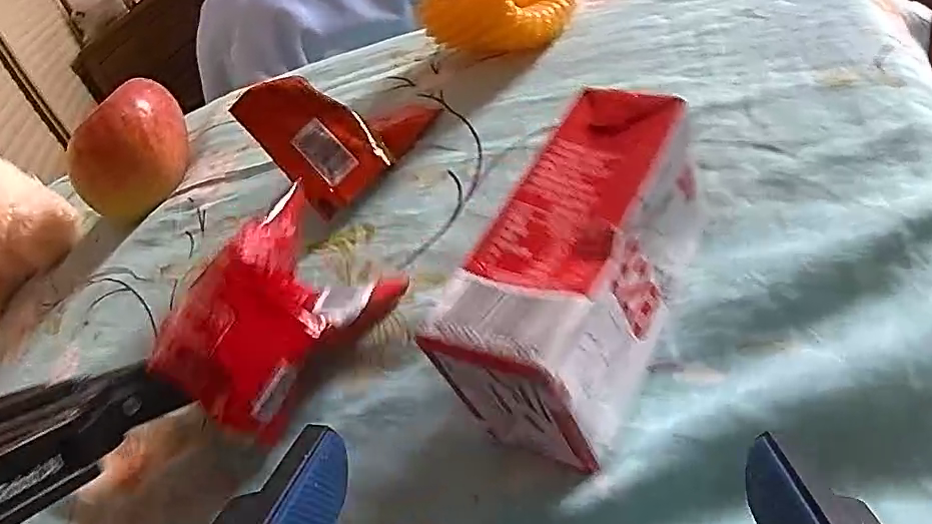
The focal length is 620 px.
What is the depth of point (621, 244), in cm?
13.0
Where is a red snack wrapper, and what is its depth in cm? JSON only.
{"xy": [247, 330], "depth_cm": 16.0}
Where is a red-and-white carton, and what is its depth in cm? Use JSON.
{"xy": [542, 330], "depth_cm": 11.7}
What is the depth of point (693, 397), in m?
0.143
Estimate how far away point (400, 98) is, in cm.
30.7
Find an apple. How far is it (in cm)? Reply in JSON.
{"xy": [130, 143], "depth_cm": 30.9}
